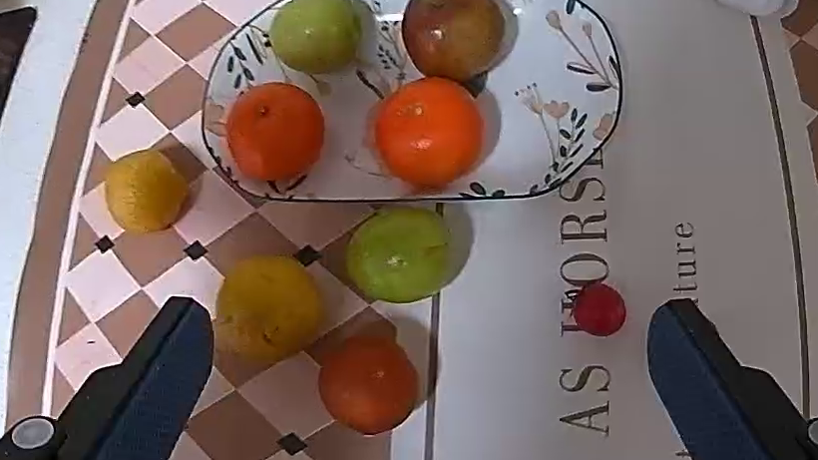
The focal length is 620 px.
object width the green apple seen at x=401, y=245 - 2 inches
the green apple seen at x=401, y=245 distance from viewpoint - 13 inches
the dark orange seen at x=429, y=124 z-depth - 13 inches
